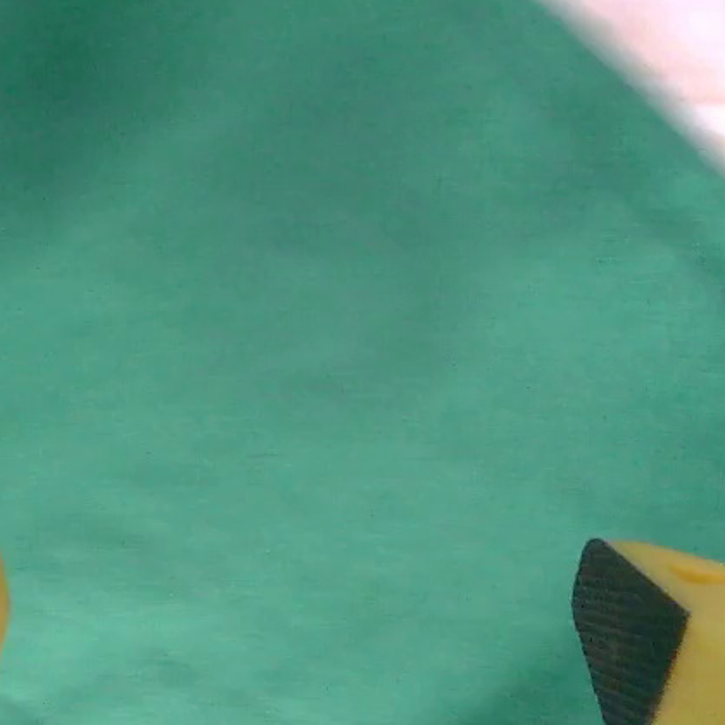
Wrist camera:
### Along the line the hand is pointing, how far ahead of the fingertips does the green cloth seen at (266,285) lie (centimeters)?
7.5 cm

